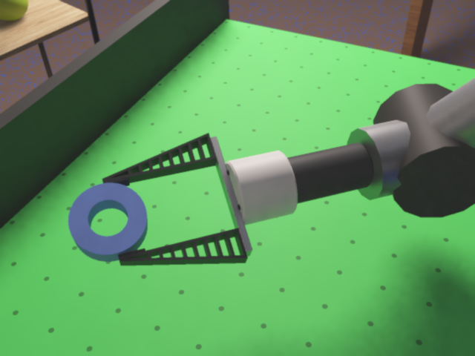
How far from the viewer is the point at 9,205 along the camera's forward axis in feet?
1.970

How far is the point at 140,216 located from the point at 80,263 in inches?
6.35

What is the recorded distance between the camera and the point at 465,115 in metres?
0.440

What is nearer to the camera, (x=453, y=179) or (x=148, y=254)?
(x=148, y=254)

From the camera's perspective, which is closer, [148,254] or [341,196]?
[148,254]

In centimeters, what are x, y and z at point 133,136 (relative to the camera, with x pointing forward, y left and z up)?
(71.8, 14.2, 5.7)

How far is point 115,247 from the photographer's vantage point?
0.422 m

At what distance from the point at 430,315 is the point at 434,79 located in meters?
0.426

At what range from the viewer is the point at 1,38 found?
3.161 ft

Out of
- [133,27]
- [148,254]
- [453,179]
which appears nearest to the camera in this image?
[148,254]

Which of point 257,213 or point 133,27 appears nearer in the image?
point 257,213

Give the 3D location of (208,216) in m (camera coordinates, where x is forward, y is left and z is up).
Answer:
(0.604, 0.033, -0.045)

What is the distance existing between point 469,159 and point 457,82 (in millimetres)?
386

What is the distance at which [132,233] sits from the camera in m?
0.429

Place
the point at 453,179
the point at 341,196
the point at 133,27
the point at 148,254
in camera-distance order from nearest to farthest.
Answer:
the point at 148,254
the point at 453,179
the point at 341,196
the point at 133,27

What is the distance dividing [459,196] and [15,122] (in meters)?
0.460

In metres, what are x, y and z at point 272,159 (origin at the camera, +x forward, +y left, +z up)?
(0.454, -0.030, 0.016)

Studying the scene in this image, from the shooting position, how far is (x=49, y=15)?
1.026 m

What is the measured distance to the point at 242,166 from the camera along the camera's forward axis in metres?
0.448

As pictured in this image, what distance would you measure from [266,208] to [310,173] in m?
0.050

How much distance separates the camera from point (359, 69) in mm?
829

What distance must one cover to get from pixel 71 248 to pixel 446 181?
38.8cm

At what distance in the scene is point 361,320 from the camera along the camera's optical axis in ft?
1.641
